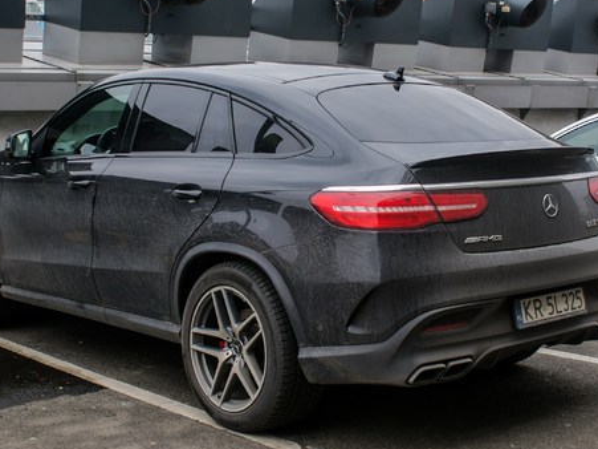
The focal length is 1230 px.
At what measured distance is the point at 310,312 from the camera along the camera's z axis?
4991 mm

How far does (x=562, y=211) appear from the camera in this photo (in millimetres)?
5385

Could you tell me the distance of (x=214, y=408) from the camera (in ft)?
17.9

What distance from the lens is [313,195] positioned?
16.5ft

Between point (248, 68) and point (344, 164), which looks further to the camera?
point (248, 68)

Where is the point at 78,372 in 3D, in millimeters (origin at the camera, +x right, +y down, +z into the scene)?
(-1166, 783, 6479)

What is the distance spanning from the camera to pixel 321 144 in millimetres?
5245

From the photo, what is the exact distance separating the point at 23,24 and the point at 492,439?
6.27 metres

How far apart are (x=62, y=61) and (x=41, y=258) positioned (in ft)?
14.8

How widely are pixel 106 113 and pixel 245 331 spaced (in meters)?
1.75

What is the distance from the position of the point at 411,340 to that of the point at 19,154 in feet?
9.82

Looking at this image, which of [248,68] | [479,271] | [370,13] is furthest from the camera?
[370,13]

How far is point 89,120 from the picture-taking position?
667 cm

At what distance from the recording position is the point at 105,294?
6210 millimetres

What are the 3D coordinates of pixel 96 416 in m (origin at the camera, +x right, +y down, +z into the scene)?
(-0.94, 0.89, 5.65)

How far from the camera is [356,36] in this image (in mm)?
13007

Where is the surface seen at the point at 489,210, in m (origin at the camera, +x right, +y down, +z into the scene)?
(0.79, -0.06, 5.06)

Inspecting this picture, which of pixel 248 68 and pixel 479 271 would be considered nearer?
pixel 479 271

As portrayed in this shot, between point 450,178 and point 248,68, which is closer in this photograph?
point 450,178

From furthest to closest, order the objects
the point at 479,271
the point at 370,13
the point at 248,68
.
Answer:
the point at 370,13 > the point at 248,68 > the point at 479,271

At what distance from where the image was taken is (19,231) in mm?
6897

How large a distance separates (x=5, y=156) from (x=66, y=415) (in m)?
2.03

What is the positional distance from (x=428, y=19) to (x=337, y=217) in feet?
33.1
